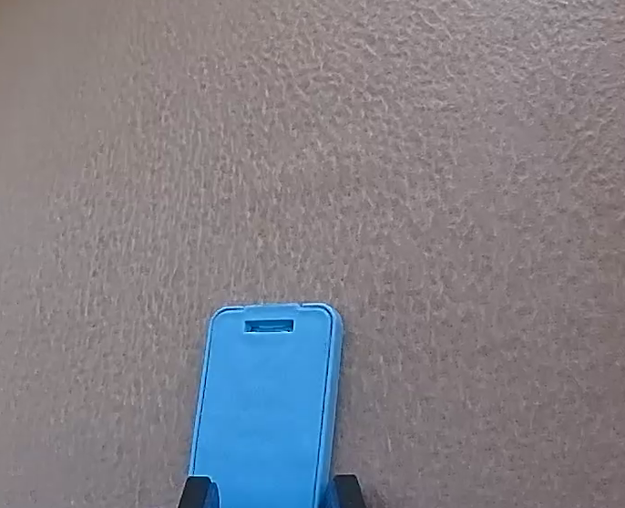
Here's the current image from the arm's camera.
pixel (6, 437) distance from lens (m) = 0.167
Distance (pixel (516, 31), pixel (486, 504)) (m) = 0.129
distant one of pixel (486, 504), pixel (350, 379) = pixel (350, 379)
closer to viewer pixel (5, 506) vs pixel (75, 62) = pixel (5, 506)
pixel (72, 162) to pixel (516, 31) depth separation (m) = 0.055
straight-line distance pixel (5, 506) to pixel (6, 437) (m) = 0.025
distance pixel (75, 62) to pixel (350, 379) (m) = 0.199
